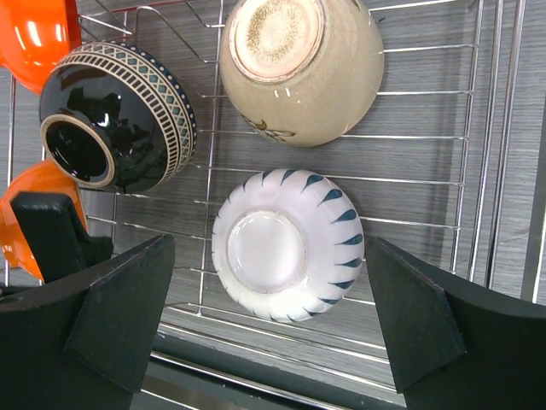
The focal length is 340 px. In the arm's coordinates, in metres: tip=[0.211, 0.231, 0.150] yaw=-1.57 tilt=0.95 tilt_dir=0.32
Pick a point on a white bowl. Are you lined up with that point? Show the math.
White bowl: at (288, 235)
Where the gripper would land if lowered straight down: (309, 235)
Offset right in the picture ≈ -0.012 m
Offset up in the picture ≈ 0.000 m
Picture right, in the arm's axes = (cos(yaw), sin(yaw)) = (cos(-1.57), sin(-1.57)) = (0.001, -1.000)
Picture up, in the arm's axes = (-sin(yaw), cos(yaw)) = (1.000, 0.001)
Move = offset right * picture right + offset up * picture up = -0.012 * (0.001, -1.000) + 0.000 * (1.000, 0.001) = (0.000, 0.012) m
New position = tip + move = (0.211, 0.231) + (0.000, 0.012) = (0.211, 0.243) m
Length of the move = sqrt(0.000^2 + 0.012^2) = 0.012 m
Lined up (within 0.02 m)? 0.012 < 0.02, so yes
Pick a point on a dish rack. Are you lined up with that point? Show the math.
Dish rack: at (401, 164)
Where the gripper would land if lowered straight down: (309, 235)
Offset right in the picture ≈ 0.049 m
Offset up in the picture ≈ 0.051 m
Picture right, in the arm's axes = (cos(yaw), sin(yaw)) = (cos(-1.57), sin(-1.57)) = (0.001, -1.000)
Picture up, in the arm's axes = (-sin(yaw), cos(yaw)) = (1.000, 0.001)
Move = offset right * picture right + offset up * picture up = 0.049 * (0.001, -1.000) + 0.051 * (1.000, 0.001) = (0.051, -0.049) m
New position = tip + move = (0.211, 0.231) + (0.051, -0.049) = (0.262, 0.182) m
Length of the move = sqrt(0.051^2 + (-0.049)^2) = 0.071 m
Lined up (within 0.02 m)? 0.071 >= 0.02, so no
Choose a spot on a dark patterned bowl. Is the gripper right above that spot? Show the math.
Dark patterned bowl: at (118, 131)
Where the gripper would land if lowered straight down: (309, 235)
Offset right in the picture ≈ -0.111 m
Offset up in the picture ≈ 0.064 m
Picture right, in the arm's axes = (cos(yaw), sin(yaw)) = (cos(-1.57), sin(-1.57)) = (0.001, -1.000)
Picture up, in the arm's axes = (-sin(yaw), cos(yaw)) = (1.000, 0.001)
Move = offset right * picture right + offset up * picture up = -0.111 * (0.001, -1.000) + 0.064 * (1.000, 0.001) = (0.064, 0.111) m
New position = tip + move = (0.211, 0.231) + (0.064, 0.111) = (0.275, 0.342) m
Length of the move = sqrt(0.064^2 + 0.111^2) = 0.128 m
Lined up (within 0.02 m)? 0.128 >= 0.02, so no
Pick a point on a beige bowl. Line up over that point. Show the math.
Beige bowl: at (302, 61)
Where the gripper would land if lowered straight down: (309, 235)
Offset right in the picture ≈ 0.001 m
Offset up in the picture ≈ 0.100 m
Picture right, in the arm's axes = (cos(yaw), sin(yaw)) = (cos(-1.57), sin(-1.57)) = (0.001, -1.000)
Picture up, in the arm's axes = (-sin(yaw), cos(yaw)) = (1.000, 0.001)
Move = offset right * picture right + offset up * picture up = 0.001 * (0.001, -1.000) + 0.100 * (1.000, 0.001) = (0.100, -0.001) m
New position = tip + move = (0.211, 0.231) + (0.100, -0.001) = (0.311, 0.230) m
Length of the move = sqrt(0.100^2 + (-0.001)^2) = 0.100 m
Lined up already (within 0.02 m)? 0.100 >= 0.02, so no
